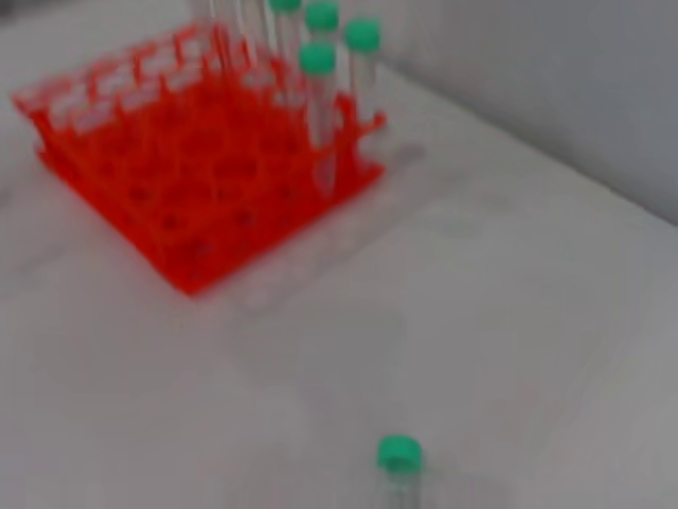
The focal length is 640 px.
which is nearer, point <143, 16> or the loose tube at pixel <399, 473> Answer: loose tube at pixel <399, 473>
How much extra distance from the camera does point <13, 52> have compared with point <394, 288>? [inches] Roughly is fine. Answer: 7
Where along the depth axis is point <456, 241>, counting from the camera? [inches] Roughly is fine. Answer: 17
How far into the scene is point <464, 179>, counting from the camera? [inches] Roughly is fine. Answer: 19
How far is it from point <155, 190> over to the loose tube at pixel <399, 473>? [inches] Roughly is fine. Answer: 10
ok so point <155, 190> and point <55, 77>, which one is further away from the camera in this shot Answer: point <55, 77>
Please estimate how far point <464, 179> lies from point <13, 52>. [inches] Roughly is fine. Answer: 17
